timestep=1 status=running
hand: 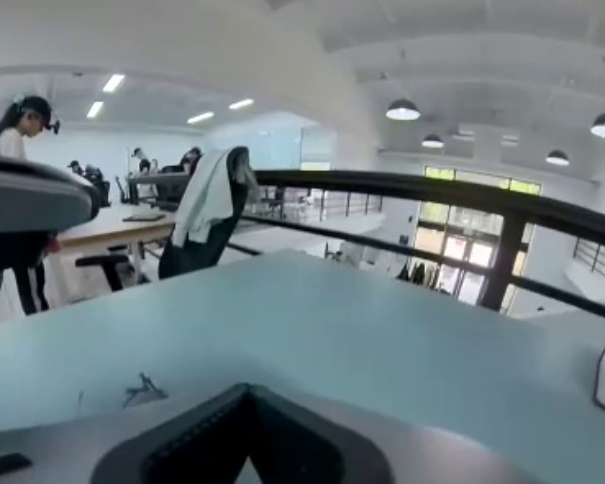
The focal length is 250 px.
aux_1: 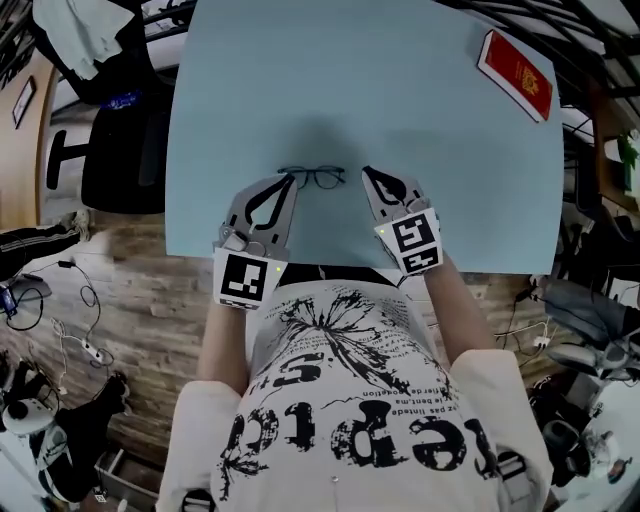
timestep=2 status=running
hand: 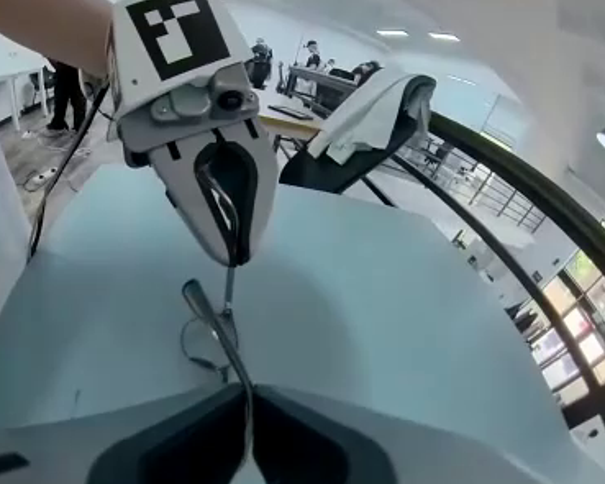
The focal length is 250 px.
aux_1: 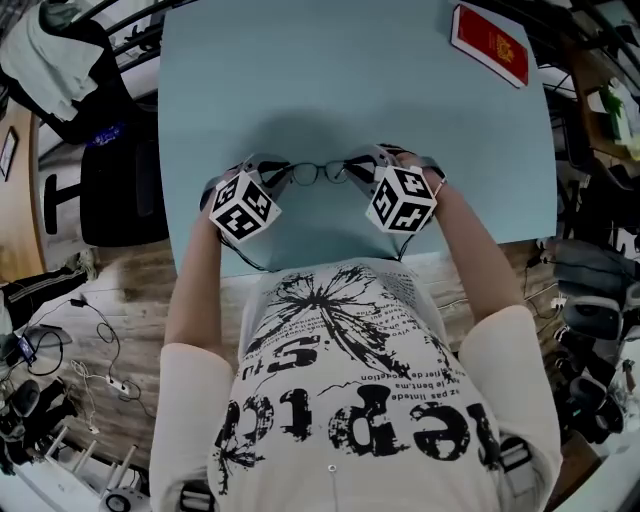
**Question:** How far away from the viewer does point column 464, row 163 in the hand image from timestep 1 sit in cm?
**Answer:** 619.3 centimeters.

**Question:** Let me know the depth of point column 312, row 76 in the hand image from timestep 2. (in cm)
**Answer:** 200.6 centimeters.

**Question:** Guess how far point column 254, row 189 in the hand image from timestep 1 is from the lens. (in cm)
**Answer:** 107.1 centimeters.

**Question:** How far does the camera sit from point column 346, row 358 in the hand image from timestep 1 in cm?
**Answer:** 33.0 centimeters.

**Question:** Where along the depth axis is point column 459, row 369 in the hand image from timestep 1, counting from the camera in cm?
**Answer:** 31.9 centimeters.

